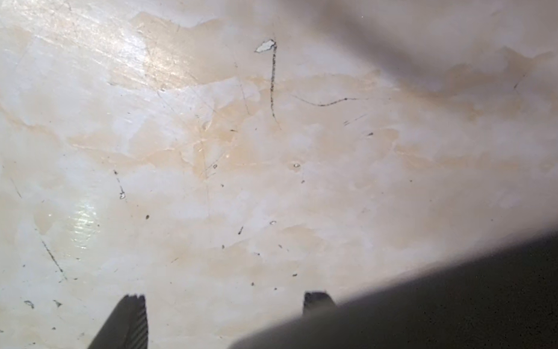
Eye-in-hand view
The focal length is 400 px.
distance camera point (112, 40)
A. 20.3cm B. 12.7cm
B
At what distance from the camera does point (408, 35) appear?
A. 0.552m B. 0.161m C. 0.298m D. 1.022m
B
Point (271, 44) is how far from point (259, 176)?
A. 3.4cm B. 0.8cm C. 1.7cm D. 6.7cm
D
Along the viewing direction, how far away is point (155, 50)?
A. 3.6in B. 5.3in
B
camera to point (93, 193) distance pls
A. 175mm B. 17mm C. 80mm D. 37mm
A
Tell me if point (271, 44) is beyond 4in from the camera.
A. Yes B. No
A
